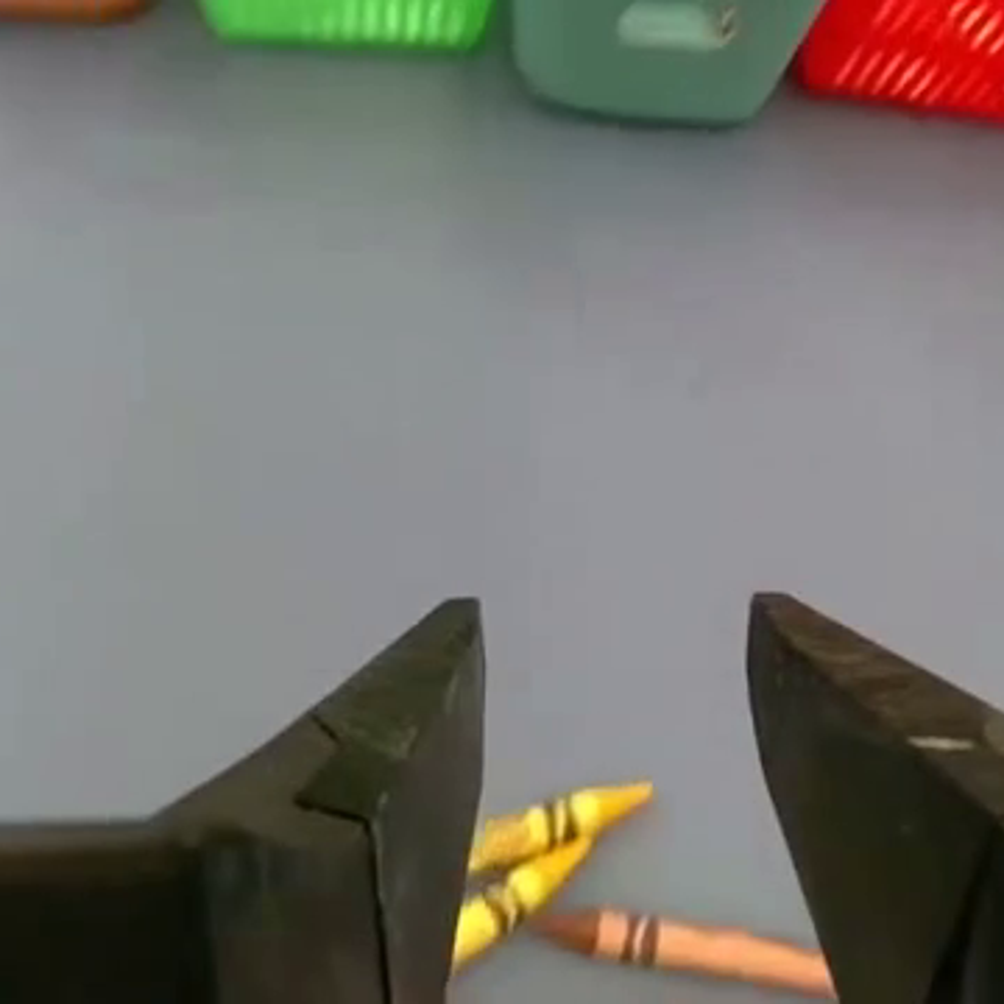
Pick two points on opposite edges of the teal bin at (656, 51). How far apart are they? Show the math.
True size ≈ 8.6 cm
Edge pixels: (514, 62), (787, 62)
Size in the image = 787 - 514 = 273 px
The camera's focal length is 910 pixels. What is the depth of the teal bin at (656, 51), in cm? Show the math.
Depth = focal length × true size / size in the image = 910 × 8.6 / 273 = 28.7 cm
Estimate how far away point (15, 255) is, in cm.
25.1
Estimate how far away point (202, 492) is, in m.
0.222
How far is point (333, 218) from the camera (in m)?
0.270
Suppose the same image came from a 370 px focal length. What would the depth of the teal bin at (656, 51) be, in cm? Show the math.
Depth = focal length × true size / size in the image = 370 × 8.6 / 273 = 11.7 cm
